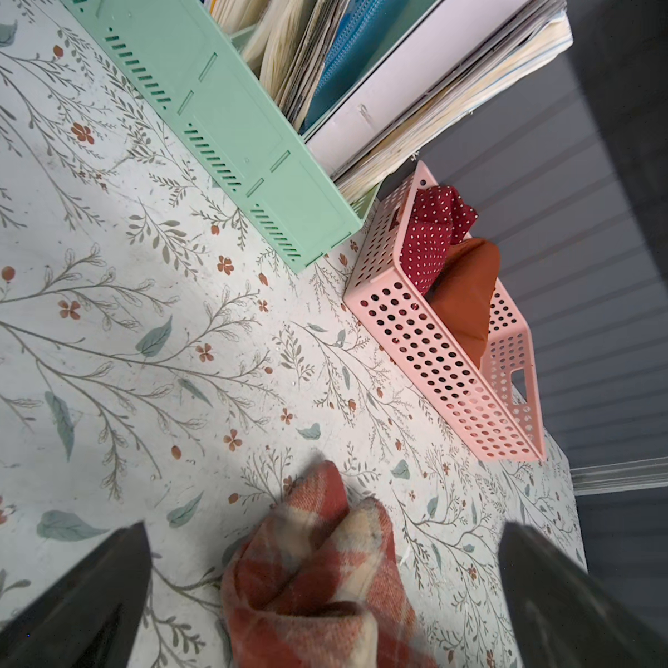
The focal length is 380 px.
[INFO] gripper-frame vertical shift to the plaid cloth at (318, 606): 14.7 centimetres down
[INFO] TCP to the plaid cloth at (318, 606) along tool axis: 6.7 centimetres
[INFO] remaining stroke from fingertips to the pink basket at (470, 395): 30.2 centimetres
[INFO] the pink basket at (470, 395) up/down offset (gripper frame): 17.3 centimetres down
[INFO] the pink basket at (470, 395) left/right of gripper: right
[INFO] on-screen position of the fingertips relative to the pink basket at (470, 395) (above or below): below
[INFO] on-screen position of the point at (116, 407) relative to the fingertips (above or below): above
